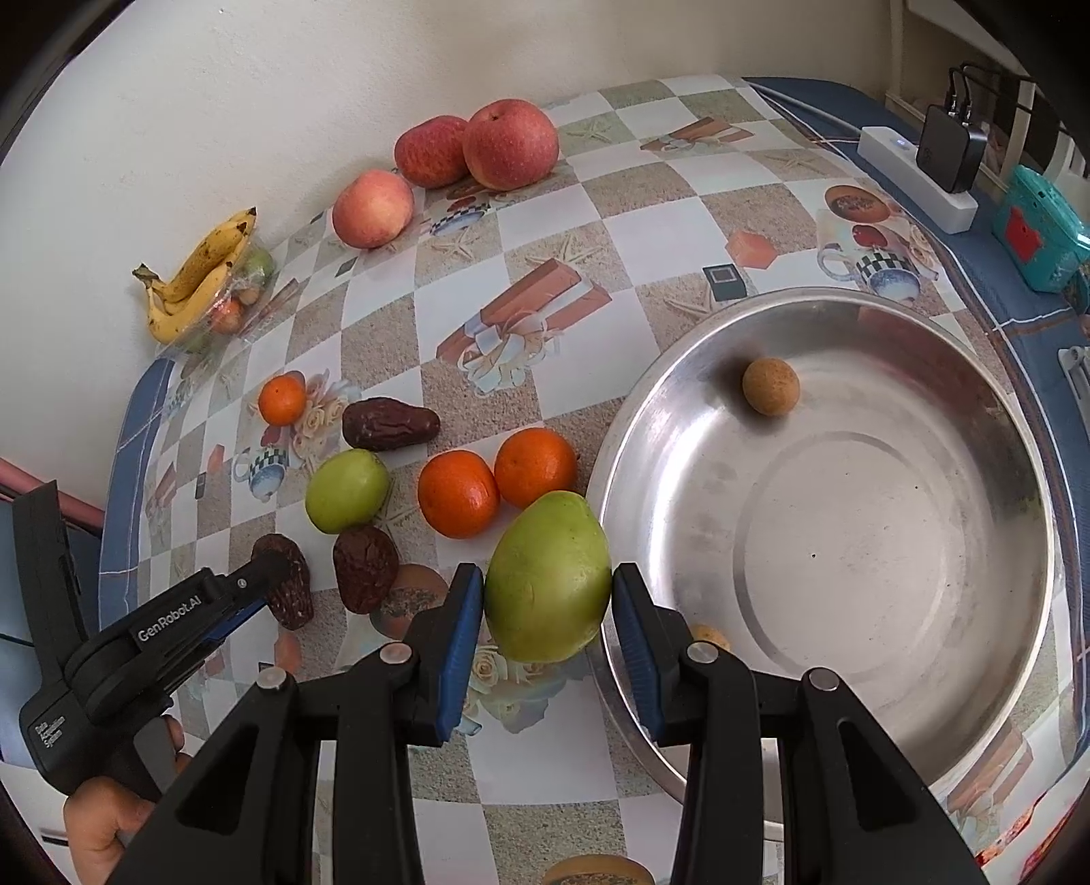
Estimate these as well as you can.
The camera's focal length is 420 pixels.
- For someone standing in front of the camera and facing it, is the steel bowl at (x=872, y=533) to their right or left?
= left
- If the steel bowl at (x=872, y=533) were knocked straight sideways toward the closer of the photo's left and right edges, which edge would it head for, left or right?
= right
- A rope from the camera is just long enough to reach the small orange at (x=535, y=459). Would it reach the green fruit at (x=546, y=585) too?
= yes
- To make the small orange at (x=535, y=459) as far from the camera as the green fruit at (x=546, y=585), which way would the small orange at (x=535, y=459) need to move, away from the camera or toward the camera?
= toward the camera
